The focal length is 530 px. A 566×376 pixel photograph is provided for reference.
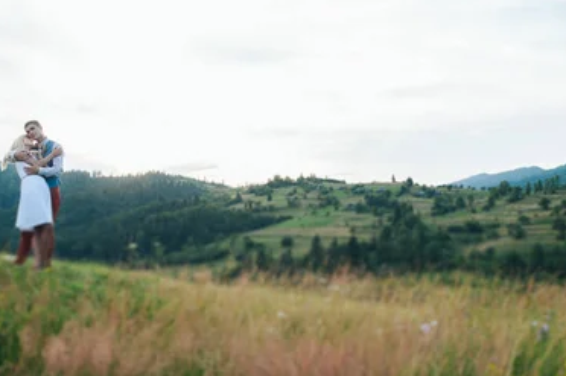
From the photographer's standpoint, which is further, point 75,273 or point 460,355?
point 75,273

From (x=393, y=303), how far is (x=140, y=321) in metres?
3.80

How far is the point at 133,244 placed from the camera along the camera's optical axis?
31.0ft

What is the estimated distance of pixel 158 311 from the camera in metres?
6.14

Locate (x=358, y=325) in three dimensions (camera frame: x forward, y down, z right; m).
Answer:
(6.01, 1.55, 0.84)

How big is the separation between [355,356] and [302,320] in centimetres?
174

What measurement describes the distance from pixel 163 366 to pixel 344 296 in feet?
14.1

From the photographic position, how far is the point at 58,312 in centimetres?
581

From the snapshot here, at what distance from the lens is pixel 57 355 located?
4.44m

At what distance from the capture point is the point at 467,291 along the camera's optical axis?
8.29 m

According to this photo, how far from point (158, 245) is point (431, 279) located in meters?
5.22

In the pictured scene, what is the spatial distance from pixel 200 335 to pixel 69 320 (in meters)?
1.46

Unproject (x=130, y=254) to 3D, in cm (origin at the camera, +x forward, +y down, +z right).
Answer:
(1066, 137, -313)

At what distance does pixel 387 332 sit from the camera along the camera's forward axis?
17.5 feet

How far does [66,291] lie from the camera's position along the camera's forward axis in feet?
22.8

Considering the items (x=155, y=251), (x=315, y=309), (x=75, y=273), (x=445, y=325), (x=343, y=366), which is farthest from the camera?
(x=155, y=251)

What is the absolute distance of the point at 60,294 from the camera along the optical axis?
22.3 feet

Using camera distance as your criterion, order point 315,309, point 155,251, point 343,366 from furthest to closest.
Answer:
point 155,251, point 315,309, point 343,366

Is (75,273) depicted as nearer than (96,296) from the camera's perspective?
No

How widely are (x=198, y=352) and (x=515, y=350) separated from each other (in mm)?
2730

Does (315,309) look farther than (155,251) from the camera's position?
No

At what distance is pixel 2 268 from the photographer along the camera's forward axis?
786 centimetres

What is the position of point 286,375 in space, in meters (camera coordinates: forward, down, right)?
(4.27, 1.51, 0.03)
